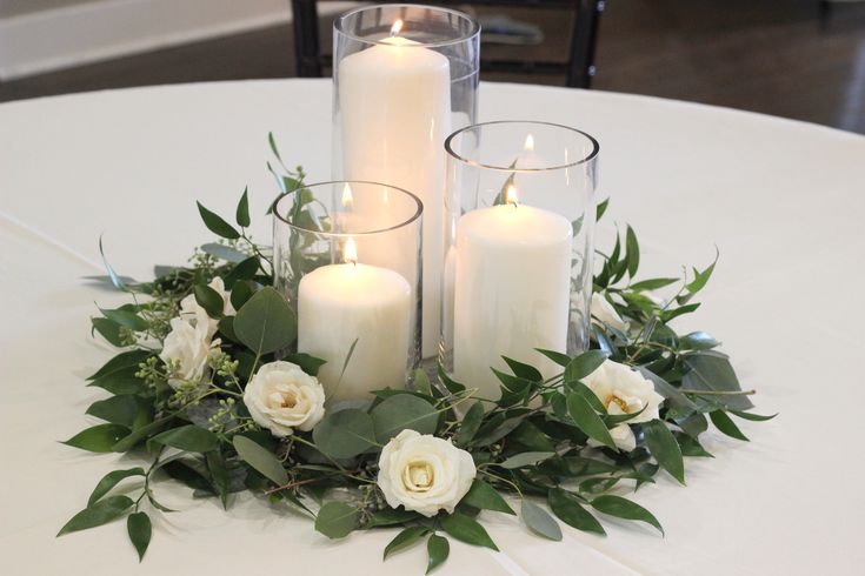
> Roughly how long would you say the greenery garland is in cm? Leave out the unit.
43.1
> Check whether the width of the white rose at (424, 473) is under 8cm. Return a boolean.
true
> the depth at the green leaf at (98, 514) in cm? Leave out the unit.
104.8
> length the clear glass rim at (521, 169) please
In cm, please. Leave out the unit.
10.1
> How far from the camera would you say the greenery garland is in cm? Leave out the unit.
107.5
